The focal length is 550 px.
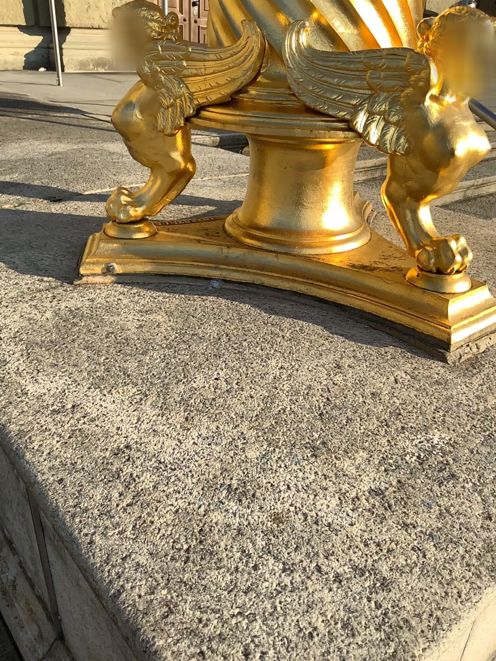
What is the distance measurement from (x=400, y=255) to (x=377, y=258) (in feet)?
0.15

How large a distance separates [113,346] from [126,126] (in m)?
0.44

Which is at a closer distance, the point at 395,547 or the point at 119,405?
the point at 395,547

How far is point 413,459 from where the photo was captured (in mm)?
669

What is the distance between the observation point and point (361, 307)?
39.0 inches

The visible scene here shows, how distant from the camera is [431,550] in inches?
21.8

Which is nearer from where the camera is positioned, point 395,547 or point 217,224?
point 395,547

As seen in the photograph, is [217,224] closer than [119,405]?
No

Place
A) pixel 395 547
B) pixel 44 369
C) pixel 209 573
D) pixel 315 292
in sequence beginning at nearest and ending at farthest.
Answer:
pixel 209 573, pixel 395 547, pixel 44 369, pixel 315 292

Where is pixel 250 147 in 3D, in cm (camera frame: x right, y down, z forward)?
(1, -36, 112)

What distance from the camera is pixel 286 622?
1.58 feet

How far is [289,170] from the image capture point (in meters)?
1.07

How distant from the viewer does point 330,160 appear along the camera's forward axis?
3.45 feet

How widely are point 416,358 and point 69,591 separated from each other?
2.98 feet

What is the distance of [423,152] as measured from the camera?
0.86m

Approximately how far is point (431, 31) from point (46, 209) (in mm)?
1068

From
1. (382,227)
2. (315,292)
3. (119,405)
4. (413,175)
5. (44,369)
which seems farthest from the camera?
(382,227)

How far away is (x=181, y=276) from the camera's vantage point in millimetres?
1108

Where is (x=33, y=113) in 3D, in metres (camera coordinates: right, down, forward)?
(-1.11, -1.09, 2.85)

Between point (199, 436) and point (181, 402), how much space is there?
7cm

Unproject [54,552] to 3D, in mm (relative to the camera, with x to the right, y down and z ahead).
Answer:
(-437, 520, 1247)

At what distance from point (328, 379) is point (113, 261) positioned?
1.75ft

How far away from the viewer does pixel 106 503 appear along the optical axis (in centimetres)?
59
